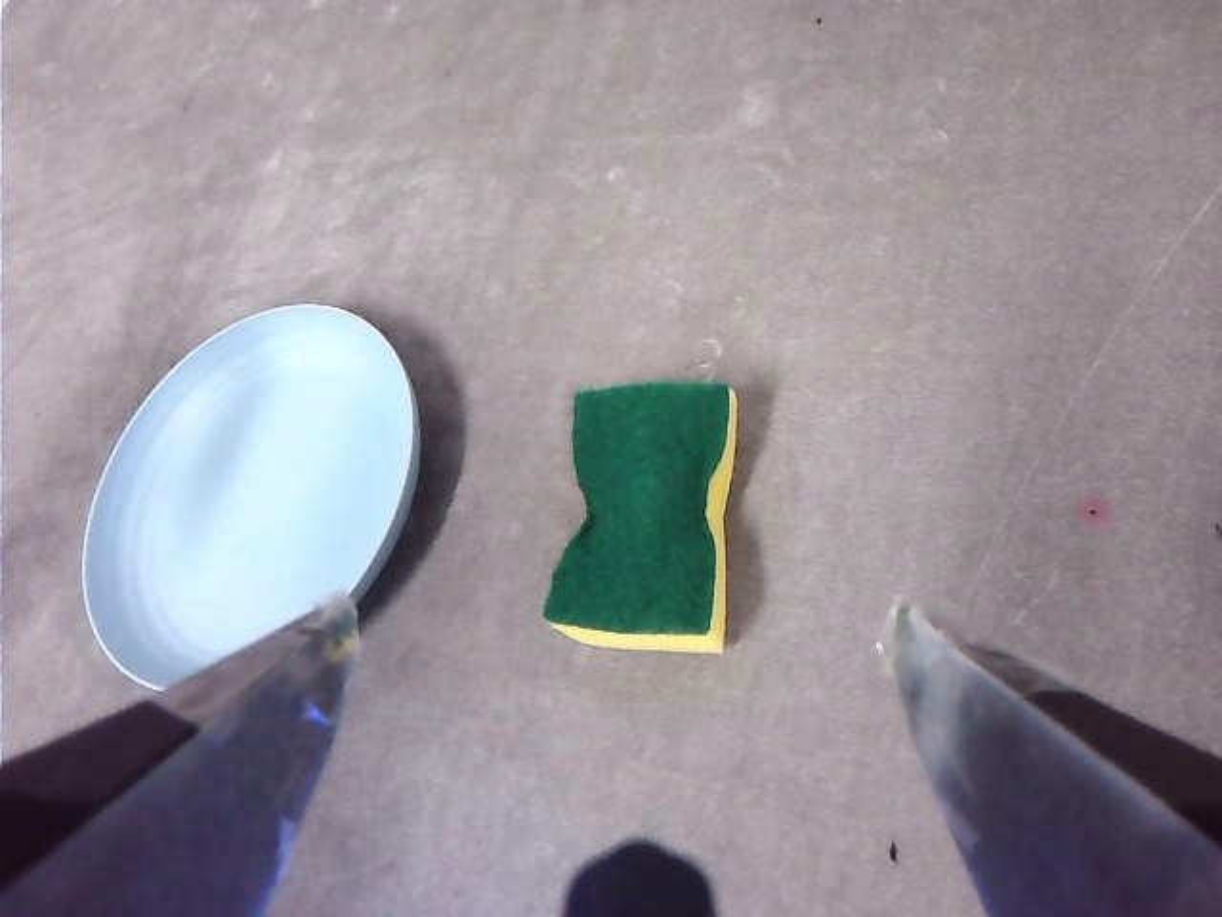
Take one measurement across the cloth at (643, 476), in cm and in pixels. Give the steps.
True size ≈ 10.3 cm
Opposite edges: (634, 648), (649, 382)
Apparent size = √((649 - 634)² + (648 - 382)²) = 266 px
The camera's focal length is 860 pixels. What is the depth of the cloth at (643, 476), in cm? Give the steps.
Distance = focal length × true size / apparent size = 860 × 10.3 / 266 = 33.3 cm
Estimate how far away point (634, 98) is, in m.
0.45
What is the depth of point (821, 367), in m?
0.35
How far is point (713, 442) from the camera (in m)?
0.33
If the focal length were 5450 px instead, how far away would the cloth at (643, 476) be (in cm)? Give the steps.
Distance = focal length × true size / apparent size = 5450 × 10.3 / 266 = 211.0 cm
